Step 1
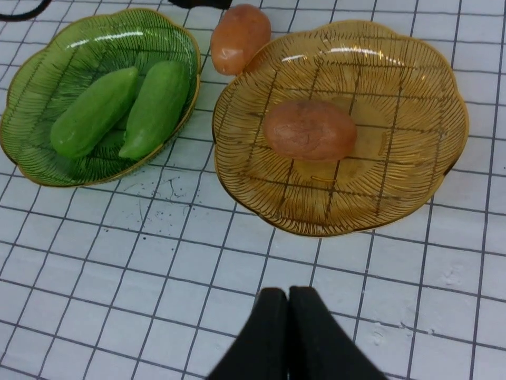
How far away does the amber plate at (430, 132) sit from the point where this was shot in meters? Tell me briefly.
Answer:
The amber plate at (430, 132) sits 0.476 m from the camera.
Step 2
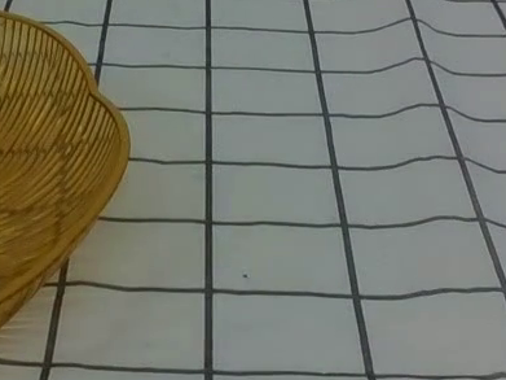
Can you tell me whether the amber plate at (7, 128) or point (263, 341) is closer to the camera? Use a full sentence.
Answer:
In the comparison between the amber plate at (7, 128) and point (263, 341), the closer to the camera is point (263, 341).
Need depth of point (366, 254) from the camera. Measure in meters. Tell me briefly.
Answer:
The camera is separated from point (366, 254) by 0.401 m.
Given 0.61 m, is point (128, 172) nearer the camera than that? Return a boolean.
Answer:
true
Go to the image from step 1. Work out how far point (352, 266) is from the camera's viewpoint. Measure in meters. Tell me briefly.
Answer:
Point (352, 266) has a depth from the camera of 0.442 m.
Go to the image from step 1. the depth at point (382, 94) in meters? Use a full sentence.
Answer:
From where the picture was taken, point (382, 94) is about 0.513 m away.
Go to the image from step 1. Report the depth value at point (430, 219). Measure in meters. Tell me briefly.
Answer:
Along the camera's viewing axis, point (430, 219) is 0.443 m out.
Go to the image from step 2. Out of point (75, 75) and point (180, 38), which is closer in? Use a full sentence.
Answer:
Looking at point (75, 75) and point (180, 38), what sits nearer the lens is point (75, 75).
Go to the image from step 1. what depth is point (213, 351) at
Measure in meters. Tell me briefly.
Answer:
The range from the camera to point (213, 351) is 0.441 m.
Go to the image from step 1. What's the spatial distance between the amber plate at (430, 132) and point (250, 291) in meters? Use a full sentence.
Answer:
Taking depth into account, the amber plate at (430, 132) and point (250, 291) are 0.239 m apart.
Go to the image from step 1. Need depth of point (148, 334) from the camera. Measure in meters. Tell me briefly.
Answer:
Point (148, 334) appears at a camera distance of 0.463 m.
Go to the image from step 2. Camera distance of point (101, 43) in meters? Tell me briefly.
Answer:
The distance from the camera to point (101, 43) is 0.529 m.
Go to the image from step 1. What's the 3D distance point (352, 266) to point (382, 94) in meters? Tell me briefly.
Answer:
Point (352, 266) and point (382, 94) sit about 0.194 m from each other.
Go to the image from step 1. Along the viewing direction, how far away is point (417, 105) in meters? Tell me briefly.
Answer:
The depth of point (417, 105) is 0.494 m.
